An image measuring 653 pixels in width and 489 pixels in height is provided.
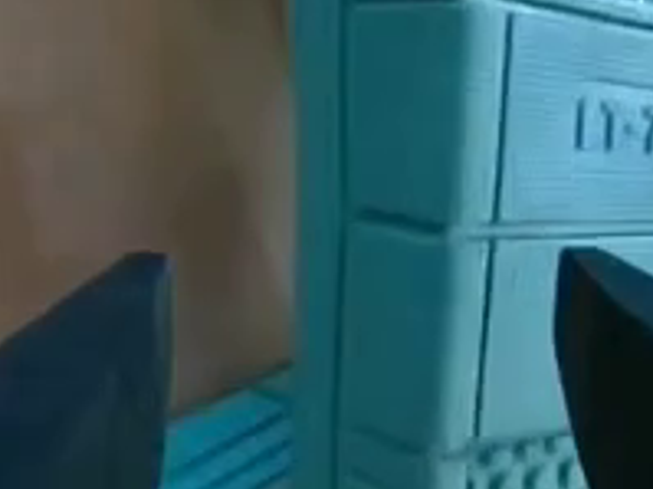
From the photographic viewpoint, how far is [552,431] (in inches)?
5.59

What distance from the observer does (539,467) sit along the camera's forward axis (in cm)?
14.2

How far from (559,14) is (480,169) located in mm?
23

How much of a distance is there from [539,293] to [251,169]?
0.07 m

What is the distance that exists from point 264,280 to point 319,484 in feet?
0.18

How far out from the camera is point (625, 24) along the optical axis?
0.14 meters

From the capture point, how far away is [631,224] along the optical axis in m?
0.15

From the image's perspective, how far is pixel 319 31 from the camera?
0.437 feet

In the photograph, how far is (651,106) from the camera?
147 millimetres

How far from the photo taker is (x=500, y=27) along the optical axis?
124mm

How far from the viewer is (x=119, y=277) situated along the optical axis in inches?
3.82

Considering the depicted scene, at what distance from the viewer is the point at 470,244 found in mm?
127

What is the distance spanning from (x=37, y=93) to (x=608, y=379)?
101mm

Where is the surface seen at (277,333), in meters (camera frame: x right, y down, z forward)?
(-0.009, 0.016, 0.198)

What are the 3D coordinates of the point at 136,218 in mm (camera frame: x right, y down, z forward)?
(-31, -5, 176)

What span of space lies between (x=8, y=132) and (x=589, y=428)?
0.10 meters

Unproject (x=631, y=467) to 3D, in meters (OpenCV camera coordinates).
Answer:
(0.025, 0.018, 0.093)
